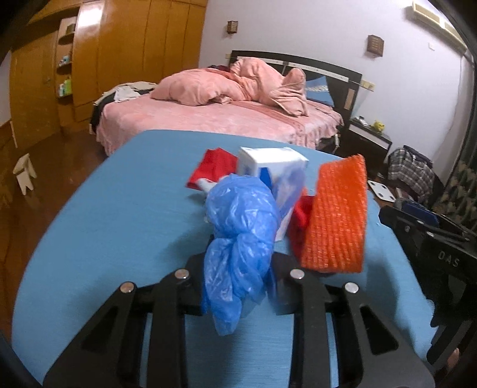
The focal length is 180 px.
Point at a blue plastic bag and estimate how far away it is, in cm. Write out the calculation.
Location: (241, 206)
Edge pixels: (206, 254), (271, 256)
Apparent span = sqrt((271 - 206)^2 + (256 - 254)^2) = 65 px
Actual span: about 3.4 cm
Depth = focal length * actual span / apparent span = 180 * 3.4 / 65 = 9.4 cm
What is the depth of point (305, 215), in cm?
20.8
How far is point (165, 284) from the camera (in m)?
0.067
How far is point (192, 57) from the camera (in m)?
2.647
